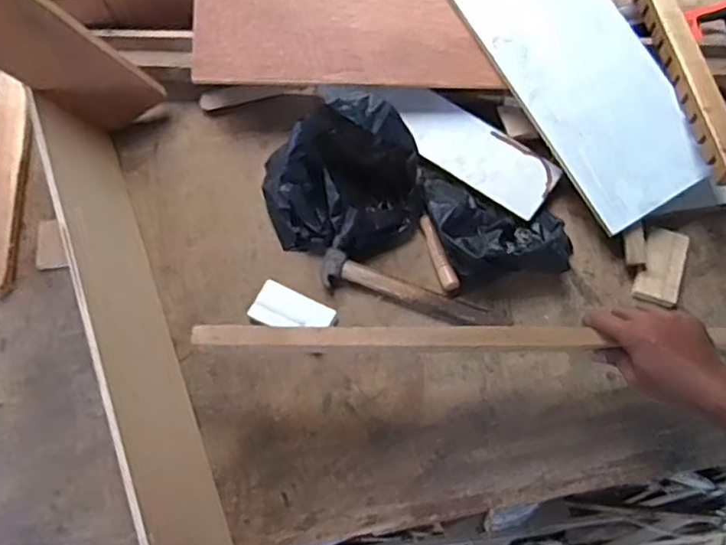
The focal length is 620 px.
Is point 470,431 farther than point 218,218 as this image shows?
No

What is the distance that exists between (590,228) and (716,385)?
1.053 feet

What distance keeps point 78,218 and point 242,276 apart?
0.650 feet

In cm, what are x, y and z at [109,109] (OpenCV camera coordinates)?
(-33.4, -21.5, 88.7)

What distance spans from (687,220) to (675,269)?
0.258ft

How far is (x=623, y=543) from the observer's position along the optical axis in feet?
4.43

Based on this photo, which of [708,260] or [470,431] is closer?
[470,431]

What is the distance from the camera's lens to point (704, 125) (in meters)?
0.74

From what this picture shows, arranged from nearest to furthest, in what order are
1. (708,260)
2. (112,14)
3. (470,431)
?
(470,431), (708,260), (112,14)

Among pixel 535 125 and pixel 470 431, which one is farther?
pixel 535 125

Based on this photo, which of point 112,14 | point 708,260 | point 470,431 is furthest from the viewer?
point 112,14

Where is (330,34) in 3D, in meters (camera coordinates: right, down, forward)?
(-0.039, -0.320, 0.866)

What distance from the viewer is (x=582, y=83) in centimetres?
81.6

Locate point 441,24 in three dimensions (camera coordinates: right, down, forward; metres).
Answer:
(0.113, -0.340, 0.867)

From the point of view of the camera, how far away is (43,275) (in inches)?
33.40

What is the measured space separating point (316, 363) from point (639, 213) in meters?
0.46

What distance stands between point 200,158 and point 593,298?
578 mm

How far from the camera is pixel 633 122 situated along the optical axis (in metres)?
0.80

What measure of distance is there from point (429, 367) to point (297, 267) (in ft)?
0.72

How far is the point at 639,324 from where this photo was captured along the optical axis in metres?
0.61

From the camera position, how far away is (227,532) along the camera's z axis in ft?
2.27

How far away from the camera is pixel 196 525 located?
0.66 m

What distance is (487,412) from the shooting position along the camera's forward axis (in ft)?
2.42
